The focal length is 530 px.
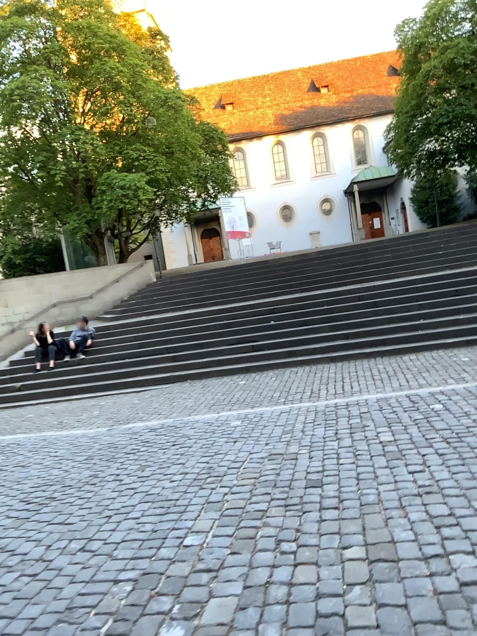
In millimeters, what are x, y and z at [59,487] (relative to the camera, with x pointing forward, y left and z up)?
(4688, 1567, -1551)

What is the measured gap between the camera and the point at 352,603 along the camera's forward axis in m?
2.28

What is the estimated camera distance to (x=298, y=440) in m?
5.00

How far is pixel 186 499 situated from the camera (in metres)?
3.86

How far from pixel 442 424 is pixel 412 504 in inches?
69.0

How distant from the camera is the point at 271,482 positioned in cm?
396

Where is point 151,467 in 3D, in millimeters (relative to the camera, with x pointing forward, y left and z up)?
(4828, 779, -1417)

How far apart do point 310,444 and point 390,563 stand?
2.22 meters

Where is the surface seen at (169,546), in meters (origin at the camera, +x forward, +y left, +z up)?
(3.12, 0.40, -1.38)

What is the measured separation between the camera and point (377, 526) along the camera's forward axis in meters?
2.96

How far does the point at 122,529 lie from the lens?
137 inches

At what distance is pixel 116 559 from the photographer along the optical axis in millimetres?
3070

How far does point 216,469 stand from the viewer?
14.7 feet

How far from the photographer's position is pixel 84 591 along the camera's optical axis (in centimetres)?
277
